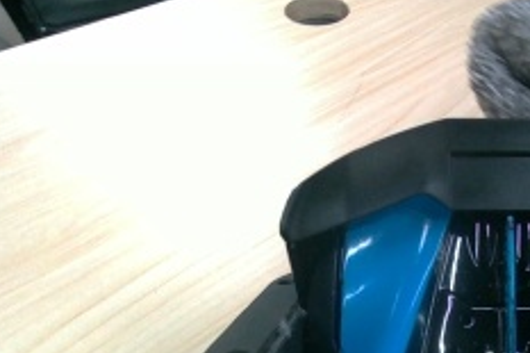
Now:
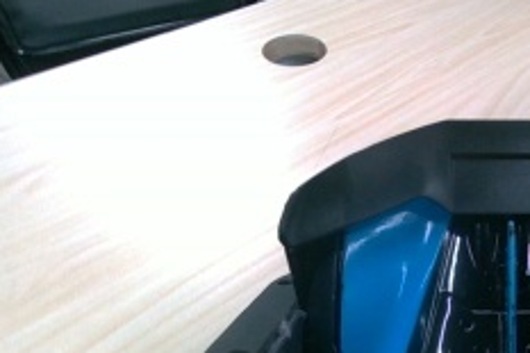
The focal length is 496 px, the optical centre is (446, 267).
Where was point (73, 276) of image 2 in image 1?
[95, 228]
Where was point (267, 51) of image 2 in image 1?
[288, 12]
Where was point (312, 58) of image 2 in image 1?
[334, 18]
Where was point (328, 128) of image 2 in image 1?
[351, 85]
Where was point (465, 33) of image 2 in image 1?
out of view
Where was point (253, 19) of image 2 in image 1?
out of view
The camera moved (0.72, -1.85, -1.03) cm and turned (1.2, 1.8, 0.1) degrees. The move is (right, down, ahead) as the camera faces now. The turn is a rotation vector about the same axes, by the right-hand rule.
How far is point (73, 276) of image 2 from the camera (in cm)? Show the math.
Match in image 1: (95, 228)
Lens distortion: small
With the camera's turn undone = (95, 228) rotated by (-1.2, -1.8, -0.1) degrees = (72, 238)
Disparity in y = 238 − 276 = -38 px
Pixels from centre = 238 − 267 = -29 px
Depth = (focal length × move down − pixels from centre × move ahead) / disparity = (496 × (-1.85) − (-29) × (-1.03)) / (-38) = (-917.6 − 29.87) / (-38) = -947.47 / (-38) = 24.9 cm
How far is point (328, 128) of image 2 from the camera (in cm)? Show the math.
Match in image 1: (351, 85)
Lens distortion: small
With the camera's turn undone = (351, 85) rotated by (-1.2, -1.8, -0.1) degrees = (335, 96)
Disparity in y = 96 − 128 = -32 px
Pixels from centre = 96 − 267 = -171 px
Depth = (focal length × move down − pixels from centre × move ahead) / disparity = (496 × (-1.85) − (-171) × (-1.03)) / (-32) = (-917.6 − 176.13) / (-32) = -1093.73 / (-32) = 34.2 cm
